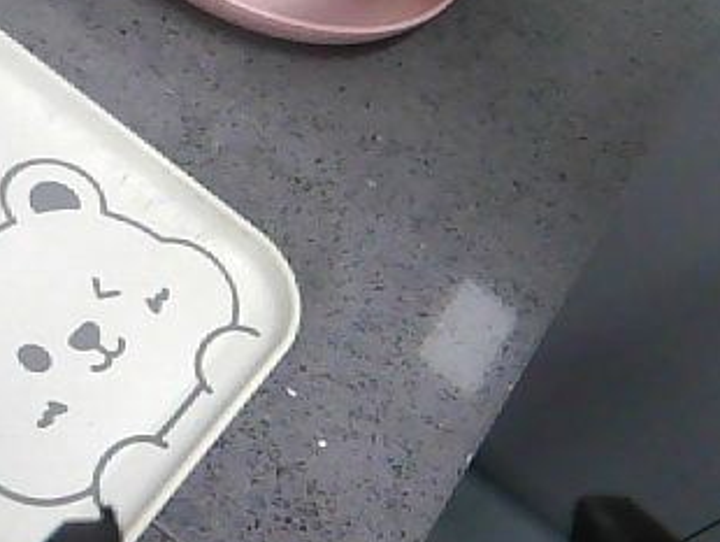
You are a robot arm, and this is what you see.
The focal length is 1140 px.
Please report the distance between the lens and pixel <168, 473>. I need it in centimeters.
34.7 cm.
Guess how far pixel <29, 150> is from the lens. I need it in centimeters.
39.1 cm.
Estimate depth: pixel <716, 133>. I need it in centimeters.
93.7 cm.
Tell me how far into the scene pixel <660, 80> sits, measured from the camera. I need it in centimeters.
57.7 cm.
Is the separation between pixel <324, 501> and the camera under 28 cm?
Nope.
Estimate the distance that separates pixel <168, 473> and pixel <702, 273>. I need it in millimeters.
780 mm.
